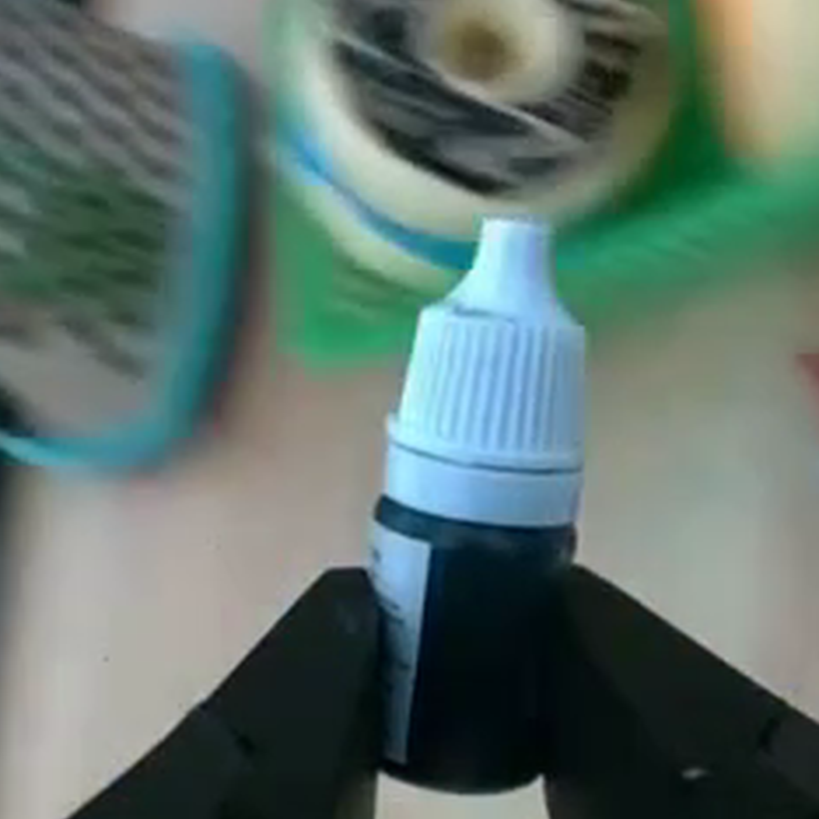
Operator: If the green basket at pixel (708, 218) were knocked straight sideways toward the closer of the photo's left and right edges, which edge would it head for, left or right?
Robot: Right.
Operator: Which side edge of the frame is the green basket at pixel (708, 218) farthest from: left or right?
Robot: Left.
